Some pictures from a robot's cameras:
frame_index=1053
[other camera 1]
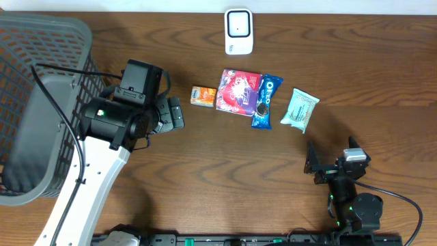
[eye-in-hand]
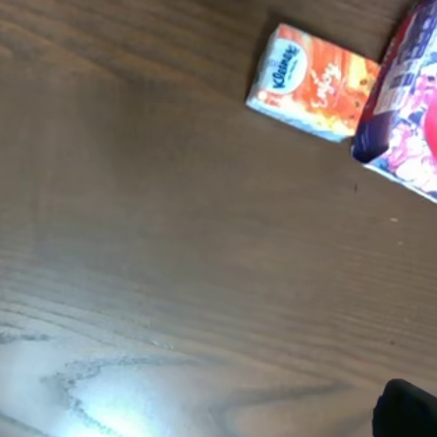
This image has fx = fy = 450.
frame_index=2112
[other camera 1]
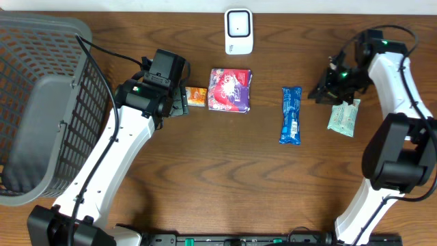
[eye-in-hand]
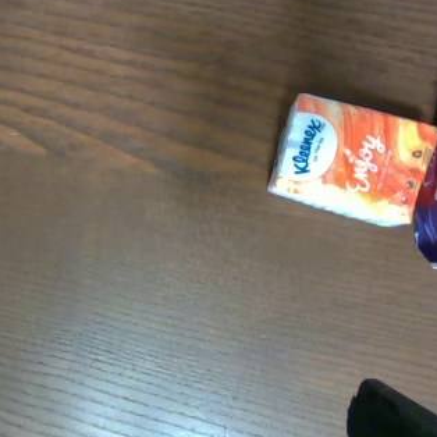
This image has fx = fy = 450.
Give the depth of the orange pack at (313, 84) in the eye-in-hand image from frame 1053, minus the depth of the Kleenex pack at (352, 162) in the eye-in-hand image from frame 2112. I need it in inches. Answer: 2.5 in
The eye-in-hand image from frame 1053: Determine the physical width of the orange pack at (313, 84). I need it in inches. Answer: 2.9 in
